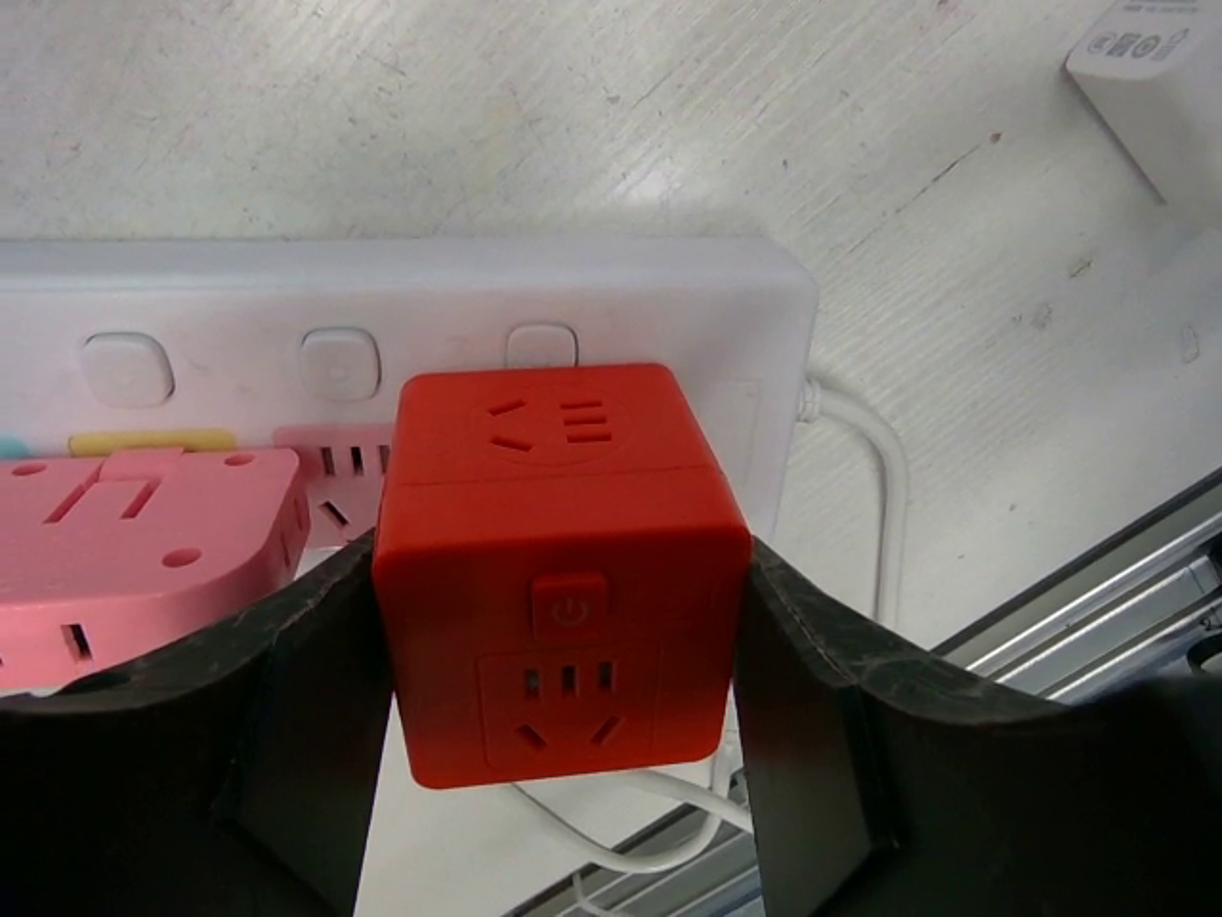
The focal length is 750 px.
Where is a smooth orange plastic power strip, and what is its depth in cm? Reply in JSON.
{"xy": [562, 558], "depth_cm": 11.4}
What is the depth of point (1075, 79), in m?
0.170
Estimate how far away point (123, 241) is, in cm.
16.4
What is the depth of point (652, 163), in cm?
17.2
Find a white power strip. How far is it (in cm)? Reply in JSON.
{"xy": [214, 342], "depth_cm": 15.0}
